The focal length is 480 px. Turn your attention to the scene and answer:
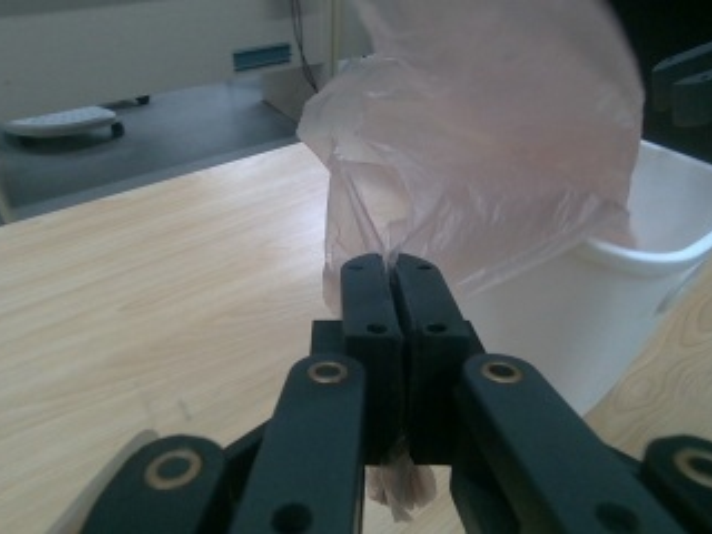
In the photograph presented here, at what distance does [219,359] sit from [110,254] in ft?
0.562

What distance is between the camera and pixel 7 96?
49.31 inches

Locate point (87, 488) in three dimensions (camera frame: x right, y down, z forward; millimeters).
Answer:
(-151, 125, 265)

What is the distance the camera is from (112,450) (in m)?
0.291

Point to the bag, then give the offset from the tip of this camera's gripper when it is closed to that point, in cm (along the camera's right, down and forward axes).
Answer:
(486,134), offset (3.5, -4.9, 3.8)

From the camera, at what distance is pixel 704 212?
0.900 feet

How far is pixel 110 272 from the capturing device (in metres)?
0.415

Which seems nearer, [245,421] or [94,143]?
[245,421]

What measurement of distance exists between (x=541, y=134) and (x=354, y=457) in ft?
0.429

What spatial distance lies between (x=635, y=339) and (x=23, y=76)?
5.027 feet

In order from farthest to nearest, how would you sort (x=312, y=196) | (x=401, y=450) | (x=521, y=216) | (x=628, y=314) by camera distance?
(x=312, y=196) > (x=628, y=314) > (x=521, y=216) > (x=401, y=450)

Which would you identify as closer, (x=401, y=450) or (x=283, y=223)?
(x=401, y=450)

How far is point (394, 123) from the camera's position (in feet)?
0.475

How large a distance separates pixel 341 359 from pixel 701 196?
0.938 feet

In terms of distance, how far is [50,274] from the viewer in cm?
40.9

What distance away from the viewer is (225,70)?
5.088 feet

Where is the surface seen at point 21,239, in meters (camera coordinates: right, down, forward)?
(-0.319, -0.026, 0.445)

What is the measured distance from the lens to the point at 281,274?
424 millimetres

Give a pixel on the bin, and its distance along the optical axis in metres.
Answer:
(666, 223), 0.298 metres
